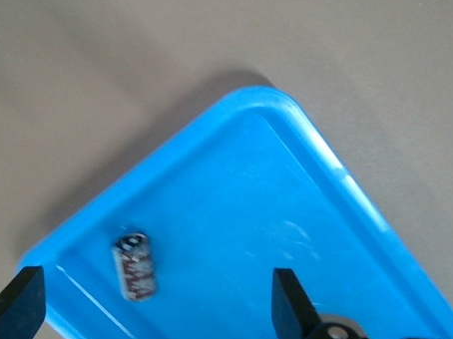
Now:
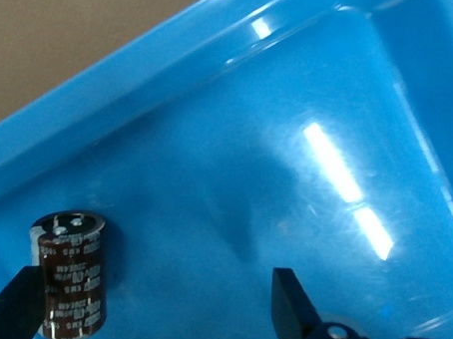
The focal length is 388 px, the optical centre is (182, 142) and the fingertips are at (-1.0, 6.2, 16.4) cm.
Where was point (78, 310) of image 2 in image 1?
[144, 284]
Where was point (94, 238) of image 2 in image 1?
[145, 248]
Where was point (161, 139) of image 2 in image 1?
[168, 192]
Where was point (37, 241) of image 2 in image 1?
[116, 253]
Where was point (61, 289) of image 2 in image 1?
[133, 275]
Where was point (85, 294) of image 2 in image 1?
[146, 276]
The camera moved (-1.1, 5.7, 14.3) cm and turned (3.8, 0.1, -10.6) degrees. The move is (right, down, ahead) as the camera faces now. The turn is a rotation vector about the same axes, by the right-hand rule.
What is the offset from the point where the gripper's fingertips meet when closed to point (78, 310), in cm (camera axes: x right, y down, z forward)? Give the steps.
Match in image 1: (144, 284)
Lens distortion: small
With the camera's turn undone = (144, 284) rotated by (-3.8, -0.1, 10.6) degrees = (114, 304)
Disparity in x = 114 − 78 = 36 px
Pixels from centre = 114 − 182 = -68 px
Depth = (focal length × move right − pixels from centre × move ahead) / disparity = (388 × (-1.1) − (-68) × 14.3) / 36 = (-426.8 − (-972.4)) / 36 = 545.6 / 36 = 15.2 cm
Right of the camera = (x − centre x) × depth / focal length = (78 − 182) × 15.2 / 388 = -4.1 cm
Down from the camera = (y − centre y) × depth / focal length = (310 − 142) × 15.2 / 388 = 6.6 cm
From the fingertips = (right, down, depth) − fingertips = (-4.1, 6.6, 15.2) − (-1.0, 6.2, 16.4) = (-3.1, 0.4, -1.2) cm
If I closed now, would that point be between the fingertips? maybe
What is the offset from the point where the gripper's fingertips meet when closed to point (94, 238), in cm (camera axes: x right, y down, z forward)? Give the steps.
Match in image 1: (145, 248)
Lens distortion: small
With the camera's turn undone = (145, 248) rotated by (-3.8, -0.1, 10.6) degrees = (122, 267)
Disparity in y = 267 − 238 = 29 px
Pixels from centre = 267 − 142 = 125 px
Depth = (focal length × move down − pixels from centre × move ahead) / disparity = (388 × 5.7 − 125 × 14.3) / 29 = (2211.6 − 1787.5) / 29 = 424.1 / 29 = 14.6 cm
Right of the camera = (x − centre x) × depth / focal length = (94 − 182) × 14.6 / 388 = -3.3 cm
Down from the camera = (y − centre y) × depth / focal length = (238 − 142) × 14.6 / 388 = 3.6 cm
From the fingertips = (right, down, depth) − fingertips = (-3.3, 3.6, 14.6) − (-1.0, 6.2, 16.4) = (-2.3, -2.6, -1.8) cm
If I closed now, would that point be between the fingertips? no
